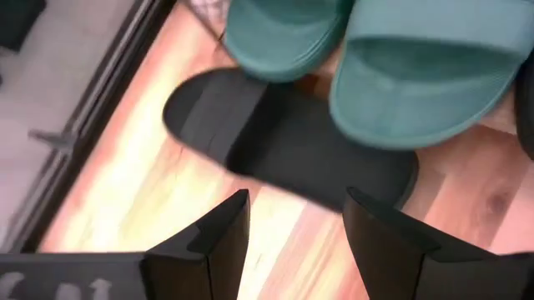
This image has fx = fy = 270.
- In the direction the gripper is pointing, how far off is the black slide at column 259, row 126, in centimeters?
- 11.6 centimeters along the approach axis.
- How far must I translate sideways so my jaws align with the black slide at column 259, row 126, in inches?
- From here, 0.7 inches to the left.
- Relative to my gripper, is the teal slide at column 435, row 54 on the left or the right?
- That's right.
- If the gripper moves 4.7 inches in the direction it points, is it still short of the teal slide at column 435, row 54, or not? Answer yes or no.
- no
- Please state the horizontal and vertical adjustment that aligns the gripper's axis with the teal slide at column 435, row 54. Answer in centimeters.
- It's 9.0 centimeters to the right and 5.6 centimeters up.
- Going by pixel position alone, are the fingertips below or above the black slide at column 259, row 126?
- The fingertips appear below the black slide at column 259, row 126 in the picture.
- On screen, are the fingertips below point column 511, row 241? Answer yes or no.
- No.
